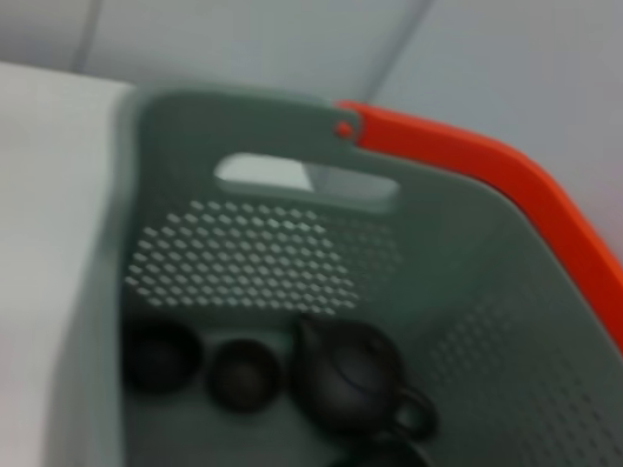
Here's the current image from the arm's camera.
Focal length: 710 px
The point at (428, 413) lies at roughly 46.0 centimeters from the camera.
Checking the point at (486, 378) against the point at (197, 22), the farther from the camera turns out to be the point at (197, 22).
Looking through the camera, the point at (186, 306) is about 43.6 centimeters away.
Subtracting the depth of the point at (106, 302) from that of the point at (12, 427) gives 11.2 centimeters.
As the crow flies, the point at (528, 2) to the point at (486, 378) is 26.3 centimeters.
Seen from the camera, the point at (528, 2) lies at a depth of 50.1 centimeters.
